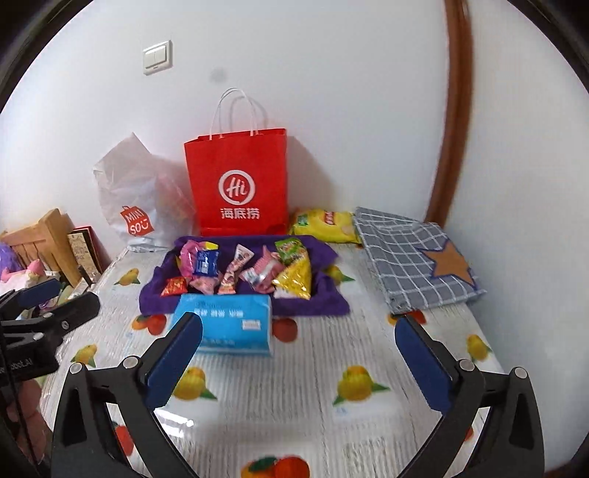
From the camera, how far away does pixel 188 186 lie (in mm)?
571

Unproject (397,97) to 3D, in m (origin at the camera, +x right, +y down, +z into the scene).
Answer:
(0.252, -0.393, 0.447)

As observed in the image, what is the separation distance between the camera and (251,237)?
531 mm

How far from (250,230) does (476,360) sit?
1.839 feet

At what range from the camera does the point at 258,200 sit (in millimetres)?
498

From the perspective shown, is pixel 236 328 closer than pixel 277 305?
Yes

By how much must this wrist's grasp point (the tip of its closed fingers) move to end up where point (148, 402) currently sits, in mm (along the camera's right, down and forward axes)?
(-52, 15, -79)

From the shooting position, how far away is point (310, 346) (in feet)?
1.107

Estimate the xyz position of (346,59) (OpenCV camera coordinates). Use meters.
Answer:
(0.114, -0.455, 0.390)

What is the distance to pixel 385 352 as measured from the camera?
0.320 m

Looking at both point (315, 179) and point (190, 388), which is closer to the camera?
point (190, 388)

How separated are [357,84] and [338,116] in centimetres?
10.2

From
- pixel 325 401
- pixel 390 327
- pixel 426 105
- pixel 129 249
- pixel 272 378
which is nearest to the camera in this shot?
pixel 325 401

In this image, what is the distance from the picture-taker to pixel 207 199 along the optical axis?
19.58 inches

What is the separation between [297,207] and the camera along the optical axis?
64.0cm

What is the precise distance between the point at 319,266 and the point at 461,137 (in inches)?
20.93

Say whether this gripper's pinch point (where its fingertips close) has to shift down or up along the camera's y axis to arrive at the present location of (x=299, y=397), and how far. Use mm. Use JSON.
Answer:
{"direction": "down", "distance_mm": 165}

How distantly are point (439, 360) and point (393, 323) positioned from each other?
330 millimetres

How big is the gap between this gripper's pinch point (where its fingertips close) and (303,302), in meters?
0.247

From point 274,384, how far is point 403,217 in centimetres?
60.2

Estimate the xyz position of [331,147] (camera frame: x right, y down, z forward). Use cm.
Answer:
(8.4, -26.3, 53.9)

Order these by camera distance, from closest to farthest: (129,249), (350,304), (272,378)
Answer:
(272,378) < (350,304) < (129,249)

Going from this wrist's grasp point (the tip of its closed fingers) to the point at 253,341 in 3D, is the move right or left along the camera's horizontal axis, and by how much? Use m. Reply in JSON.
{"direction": "left", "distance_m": 0.062}

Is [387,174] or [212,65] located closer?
[212,65]

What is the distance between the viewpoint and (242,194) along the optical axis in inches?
19.36

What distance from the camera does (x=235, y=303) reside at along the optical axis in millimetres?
331

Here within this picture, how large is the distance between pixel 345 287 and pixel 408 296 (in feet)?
0.419
